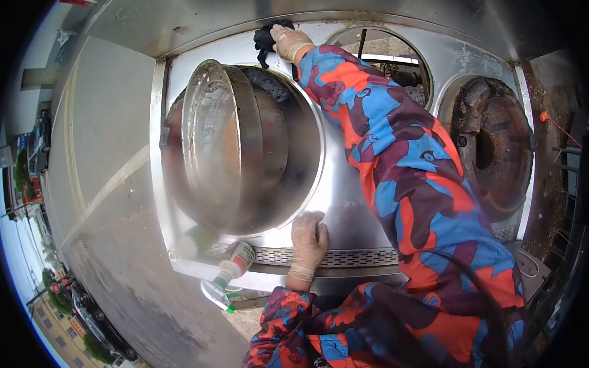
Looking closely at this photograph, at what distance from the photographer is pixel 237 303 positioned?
1356 millimetres

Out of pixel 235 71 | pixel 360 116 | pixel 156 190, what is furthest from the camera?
pixel 156 190

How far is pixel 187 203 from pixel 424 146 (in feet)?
1.74

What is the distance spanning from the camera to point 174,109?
15.76 inches

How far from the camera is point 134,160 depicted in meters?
1.59

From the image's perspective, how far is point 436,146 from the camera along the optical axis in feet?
0.45

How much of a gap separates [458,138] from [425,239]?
0.36 m

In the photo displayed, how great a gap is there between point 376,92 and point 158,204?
0.62m

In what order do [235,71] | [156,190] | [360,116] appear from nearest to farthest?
[360,116], [235,71], [156,190]

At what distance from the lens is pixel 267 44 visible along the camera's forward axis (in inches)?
15.05

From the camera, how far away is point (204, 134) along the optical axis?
0.42 metres

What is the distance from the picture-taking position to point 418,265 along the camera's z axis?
4.92 inches

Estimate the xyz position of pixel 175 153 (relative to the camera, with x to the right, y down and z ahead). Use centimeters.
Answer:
(-30.0, -7.5, 42.4)

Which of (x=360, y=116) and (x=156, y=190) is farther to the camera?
(x=156, y=190)

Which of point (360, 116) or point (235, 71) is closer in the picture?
point (360, 116)

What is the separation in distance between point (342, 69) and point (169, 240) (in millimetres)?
650

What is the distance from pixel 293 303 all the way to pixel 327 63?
1.502ft

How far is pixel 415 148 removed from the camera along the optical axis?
156 millimetres

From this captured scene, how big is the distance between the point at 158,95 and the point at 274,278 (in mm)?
651

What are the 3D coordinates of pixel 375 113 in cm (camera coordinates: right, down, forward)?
(9.2, -8.1, 19.8)

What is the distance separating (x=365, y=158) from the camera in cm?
19.0

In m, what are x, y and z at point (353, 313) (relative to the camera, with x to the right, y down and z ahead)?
(0.075, 0.166, 0.202)

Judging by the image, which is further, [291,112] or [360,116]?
[291,112]
